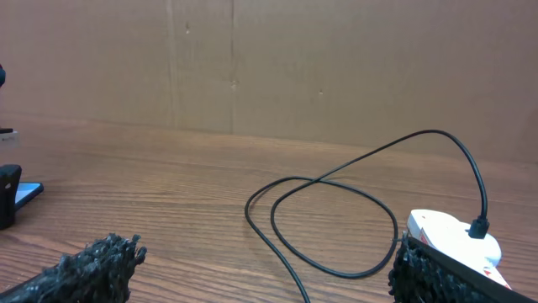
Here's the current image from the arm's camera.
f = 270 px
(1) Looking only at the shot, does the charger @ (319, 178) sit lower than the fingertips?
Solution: No.
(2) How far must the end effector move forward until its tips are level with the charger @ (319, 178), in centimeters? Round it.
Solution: Around 34cm.
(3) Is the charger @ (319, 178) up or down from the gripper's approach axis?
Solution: Down.
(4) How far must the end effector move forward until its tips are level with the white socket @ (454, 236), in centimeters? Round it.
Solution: Around 15cm.
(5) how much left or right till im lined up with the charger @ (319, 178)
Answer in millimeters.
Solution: 89mm right.
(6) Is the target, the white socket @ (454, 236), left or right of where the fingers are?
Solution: Right.
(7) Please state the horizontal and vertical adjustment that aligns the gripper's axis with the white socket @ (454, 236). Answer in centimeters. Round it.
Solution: 19cm right; 13cm down.
